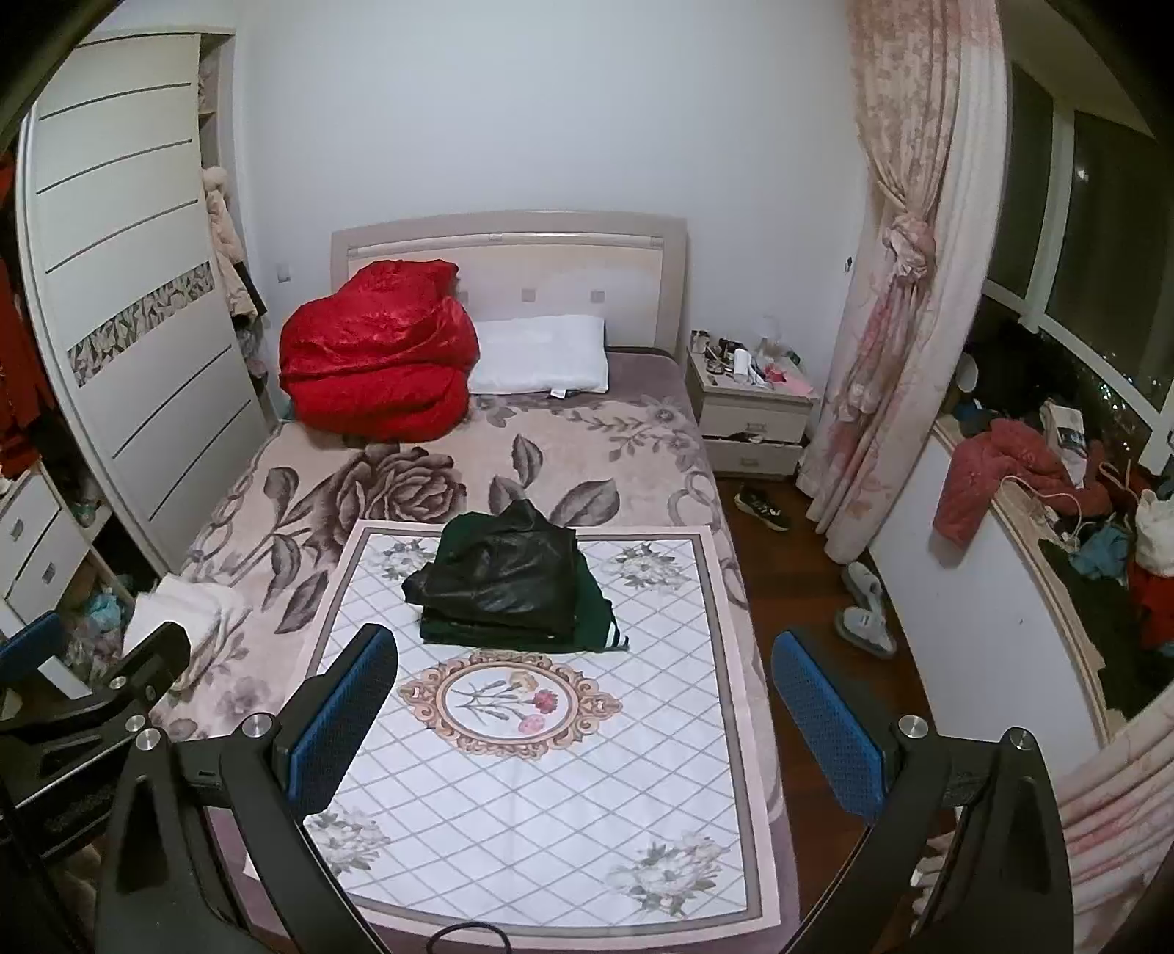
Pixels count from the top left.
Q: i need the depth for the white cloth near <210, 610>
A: 0.731 metres.
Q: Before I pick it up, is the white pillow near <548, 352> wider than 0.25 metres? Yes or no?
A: Yes.
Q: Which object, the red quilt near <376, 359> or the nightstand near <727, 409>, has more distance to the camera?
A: The nightstand.
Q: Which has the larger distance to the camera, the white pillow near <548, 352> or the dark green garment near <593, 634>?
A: The white pillow.
